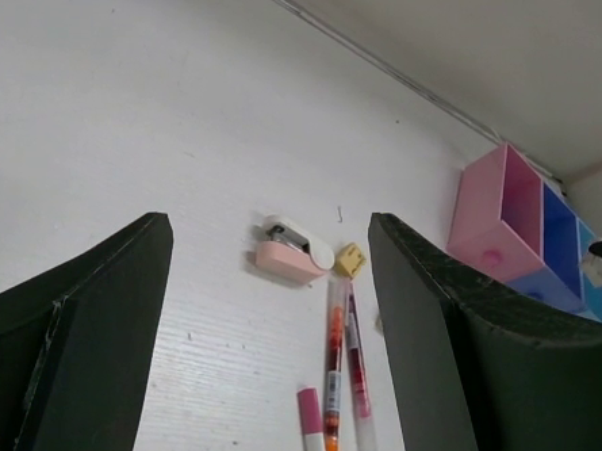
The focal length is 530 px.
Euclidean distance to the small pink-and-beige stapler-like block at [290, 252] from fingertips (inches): 10.6
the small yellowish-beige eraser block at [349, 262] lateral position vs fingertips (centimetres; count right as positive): 6.0
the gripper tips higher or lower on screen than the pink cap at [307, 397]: higher
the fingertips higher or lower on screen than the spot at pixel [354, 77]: lower
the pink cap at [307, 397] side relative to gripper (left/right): right
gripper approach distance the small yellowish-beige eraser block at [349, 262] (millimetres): 147
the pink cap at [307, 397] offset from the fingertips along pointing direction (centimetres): 2.8
